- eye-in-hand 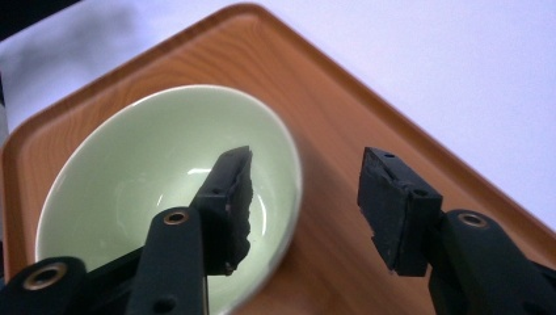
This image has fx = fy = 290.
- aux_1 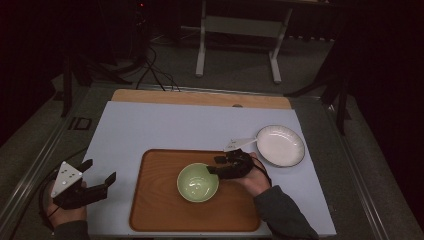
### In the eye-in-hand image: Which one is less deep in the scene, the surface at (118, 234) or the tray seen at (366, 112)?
The surface at (118, 234)

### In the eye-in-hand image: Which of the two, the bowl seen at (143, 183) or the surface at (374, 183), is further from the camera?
The bowl seen at (143, 183)

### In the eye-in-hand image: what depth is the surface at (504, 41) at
Roughly 218 mm

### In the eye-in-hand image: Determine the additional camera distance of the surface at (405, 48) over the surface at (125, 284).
Roughly 169 mm

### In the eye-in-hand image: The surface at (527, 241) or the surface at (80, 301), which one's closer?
The surface at (80, 301)

